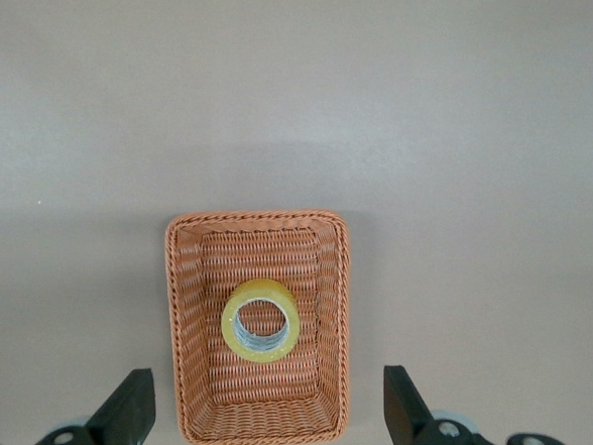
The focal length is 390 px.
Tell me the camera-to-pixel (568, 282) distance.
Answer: Roughly 59.7 centimeters.
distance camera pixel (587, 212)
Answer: Roughly 58.5 centimeters.
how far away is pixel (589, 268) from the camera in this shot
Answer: Roughly 59.6 centimeters.
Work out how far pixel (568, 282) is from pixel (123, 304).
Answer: Roughly 67.9 centimeters.
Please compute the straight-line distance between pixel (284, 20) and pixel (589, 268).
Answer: Roughly 58.6 centimeters.
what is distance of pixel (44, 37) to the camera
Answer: Roughly 53.2 centimeters.
